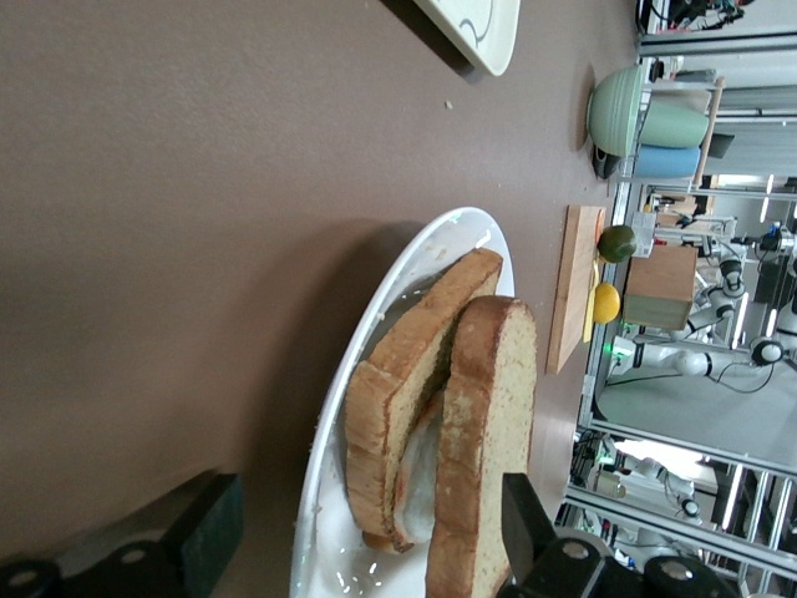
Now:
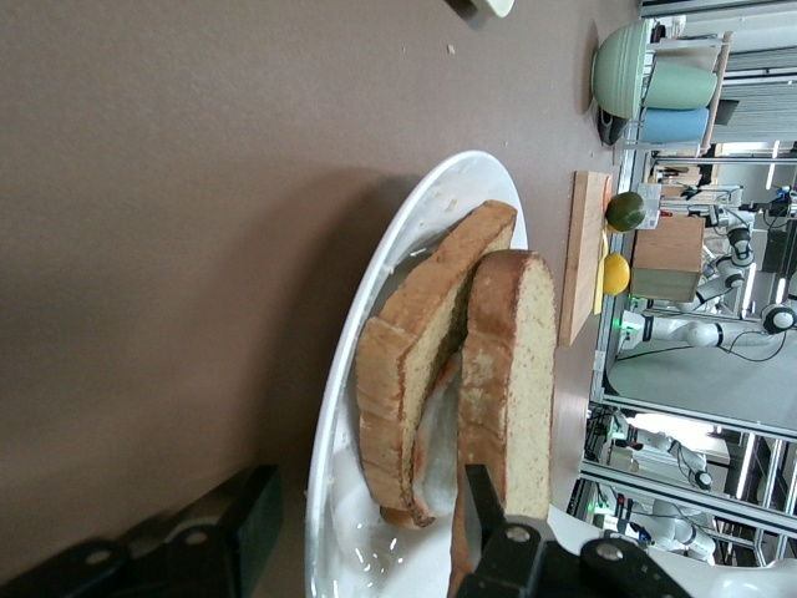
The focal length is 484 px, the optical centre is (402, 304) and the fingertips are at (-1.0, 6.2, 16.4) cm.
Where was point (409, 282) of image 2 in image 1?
[398, 327]
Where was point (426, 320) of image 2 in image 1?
[412, 365]
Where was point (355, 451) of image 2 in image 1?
[341, 479]
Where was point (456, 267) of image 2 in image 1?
[442, 313]
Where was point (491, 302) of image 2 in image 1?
[473, 347]
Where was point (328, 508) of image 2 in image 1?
[314, 531]
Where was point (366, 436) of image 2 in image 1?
[352, 467]
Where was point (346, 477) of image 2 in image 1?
[332, 503]
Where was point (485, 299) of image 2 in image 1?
[467, 345]
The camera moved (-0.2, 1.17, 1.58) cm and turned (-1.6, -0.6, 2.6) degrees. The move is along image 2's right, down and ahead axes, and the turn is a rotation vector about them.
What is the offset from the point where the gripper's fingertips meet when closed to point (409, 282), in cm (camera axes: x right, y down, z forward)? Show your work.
Same point in image 1: (398, 327)
Lens distortion: small
Corrected for the turn = (398, 327) rotated by (1.6, 0.6, -2.6) degrees = (404, 314)
Disparity in y = 314 − 282 = 32 px
Pixels from centre = 314 − 304 = 10 px
Depth = (focal length × move down − pixels from centre × move ahead) / disparity = (484 × 1.17 − 10 × 1.58) / 32 = (566.28 − 15.8) / 32 = 550.48 / 32 = 17.2 cm
Right of the camera = (x − centre x) × depth / focal length = (409 − 402) × 17.2 / 484 = 0.2 cm
Down from the camera = (y − centre y) × depth / focal length = (282 − 304) × 17.2 / 484 = -0.8 cm
Offset = (right, down, depth) − fingertips = (0.2, -0.8, 17.2) − (-1.0, 6.2, 16.4) = (1.2, -7.0, 0.8) cm
Would the fingertips close on that exact spot? no
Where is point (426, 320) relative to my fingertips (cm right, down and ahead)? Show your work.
Same point in image 1: (412, 365)
Lens distortion: small
Corrected for the turn = (412, 365) rotated by (1.6, 0.6, -2.6) degrees = (419, 351)
Disparity in y = 351 − 320 = 31 px
Pixels from centre = 351 − 304 = 47 px
Depth = (focal length × move down − pixels from centre × move ahead) / disparity = (484 × 1.17 − 47 × 1.58) / 31 = (566.28 − 74.26) / 31 = 492.02 / 31 = 15.9 cm
Right of the camera = (x − centre x) × depth / focal length = (426 − 402) × 15.9 / 484 = 0.8 cm
Down from the camera = (y − centre y) × depth / focal length = (320 − 304) × 15.9 / 484 = 0.5 cm
Offset = (right, down, depth) − fingertips = (0.8, 0.5, 15.9) − (-1.0, 6.2, 16.4) = (1.8, -5.7, -0.5) cm
Would the fingertips close on that exact spot? no
